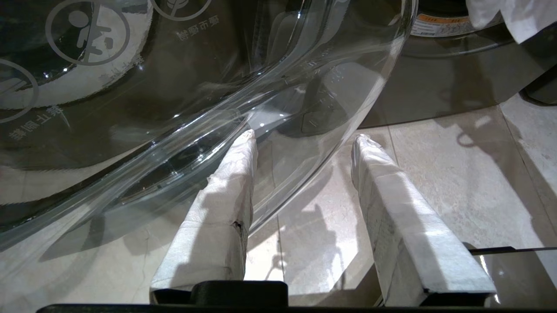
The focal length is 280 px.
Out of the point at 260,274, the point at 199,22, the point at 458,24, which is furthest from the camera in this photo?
the point at 260,274

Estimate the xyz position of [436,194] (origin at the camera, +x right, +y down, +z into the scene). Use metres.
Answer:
(0.402, 0.093, 0.717)

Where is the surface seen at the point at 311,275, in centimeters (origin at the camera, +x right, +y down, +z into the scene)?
(7.4, 27.6, 66.0)

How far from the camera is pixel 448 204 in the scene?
70.7 centimetres

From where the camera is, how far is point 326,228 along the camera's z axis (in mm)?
699

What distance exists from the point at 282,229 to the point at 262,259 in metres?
0.09

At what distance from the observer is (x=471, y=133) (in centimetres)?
77.3

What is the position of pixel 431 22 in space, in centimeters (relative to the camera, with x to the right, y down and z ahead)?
(26.6, -23.8, 48.8)

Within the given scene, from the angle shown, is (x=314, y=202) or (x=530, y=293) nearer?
(x=530, y=293)

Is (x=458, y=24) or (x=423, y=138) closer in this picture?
(x=458, y=24)

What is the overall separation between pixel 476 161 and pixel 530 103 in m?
0.26

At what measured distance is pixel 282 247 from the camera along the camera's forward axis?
68.6cm

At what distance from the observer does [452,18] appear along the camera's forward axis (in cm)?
48.8

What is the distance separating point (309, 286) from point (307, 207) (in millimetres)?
186

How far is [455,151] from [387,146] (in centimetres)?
18.2

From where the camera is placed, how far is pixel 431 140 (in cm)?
77.2

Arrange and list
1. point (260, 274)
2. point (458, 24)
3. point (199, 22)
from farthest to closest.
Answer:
point (260, 274), point (458, 24), point (199, 22)

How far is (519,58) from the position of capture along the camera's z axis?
0.58 metres

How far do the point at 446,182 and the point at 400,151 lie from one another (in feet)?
0.45

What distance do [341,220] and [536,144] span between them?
0.57 meters

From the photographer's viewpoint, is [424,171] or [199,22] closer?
[199,22]

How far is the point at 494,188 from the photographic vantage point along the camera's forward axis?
71.6 cm

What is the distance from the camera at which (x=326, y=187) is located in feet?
2.42
